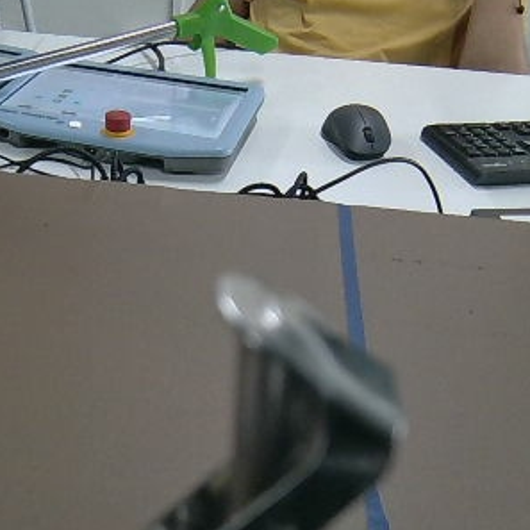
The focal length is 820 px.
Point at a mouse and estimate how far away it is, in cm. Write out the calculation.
Position in the image: (356, 131)
Endpoints: (339, 151), (378, 112)
Apparent size = sqrt((378 - 339)**2 + (151 - 112)**2) = 55 px
True size ~ 6.8 cm
Distance from the camera = focal length * true size / apparent size = 820 * 6.8 / 55 = 101.4 cm
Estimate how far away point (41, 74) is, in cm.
103.3
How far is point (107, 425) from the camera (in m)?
0.43
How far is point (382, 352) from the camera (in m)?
0.49
